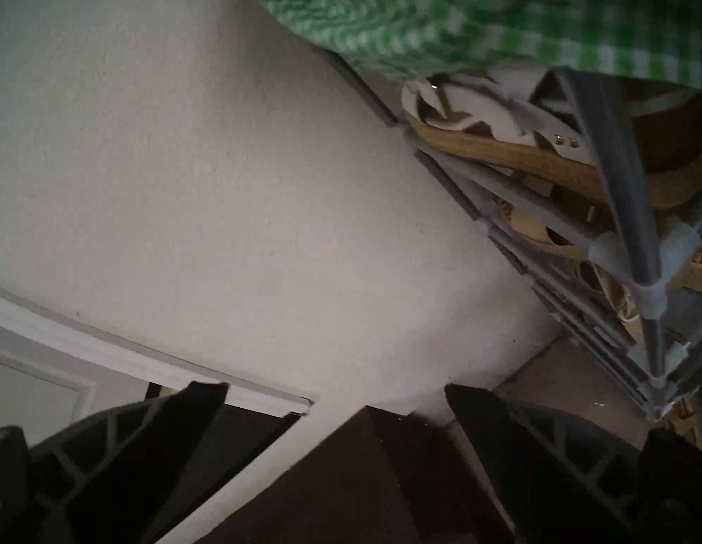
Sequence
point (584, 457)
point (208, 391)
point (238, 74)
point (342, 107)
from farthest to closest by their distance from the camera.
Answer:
point (342, 107), point (238, 74), point (208, 391), point (584, 457)

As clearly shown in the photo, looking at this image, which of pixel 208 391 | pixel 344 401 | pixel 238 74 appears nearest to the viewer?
pixel 208 391

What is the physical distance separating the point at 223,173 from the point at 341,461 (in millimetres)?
565

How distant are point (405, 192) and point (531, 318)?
447 millimetres

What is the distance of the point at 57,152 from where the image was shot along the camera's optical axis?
11.02 inches

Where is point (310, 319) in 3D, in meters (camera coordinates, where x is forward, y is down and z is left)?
(0.487, 0.067, 0.057)

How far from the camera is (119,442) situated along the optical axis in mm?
67

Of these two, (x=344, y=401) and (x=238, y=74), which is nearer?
(x=238, y=74)

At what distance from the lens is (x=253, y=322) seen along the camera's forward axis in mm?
458

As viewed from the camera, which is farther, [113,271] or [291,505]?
[291,505]

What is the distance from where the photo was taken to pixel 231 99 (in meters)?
0.311

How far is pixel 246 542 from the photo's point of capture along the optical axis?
0.699m

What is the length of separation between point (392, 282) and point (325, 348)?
0.149 metres

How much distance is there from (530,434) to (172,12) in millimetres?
370

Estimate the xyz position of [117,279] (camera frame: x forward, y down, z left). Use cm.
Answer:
(36.6, 0.6, 26.8)

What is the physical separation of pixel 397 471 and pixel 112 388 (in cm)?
95.8

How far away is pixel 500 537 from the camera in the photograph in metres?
0.602

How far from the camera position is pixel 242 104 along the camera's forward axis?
316mm

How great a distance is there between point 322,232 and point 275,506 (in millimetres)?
651

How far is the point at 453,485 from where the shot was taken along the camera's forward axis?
654 mm

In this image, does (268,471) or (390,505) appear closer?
(390,505)

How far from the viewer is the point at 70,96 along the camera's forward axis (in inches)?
10.25

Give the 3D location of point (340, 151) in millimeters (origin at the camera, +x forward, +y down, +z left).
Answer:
(370, -129, 10)
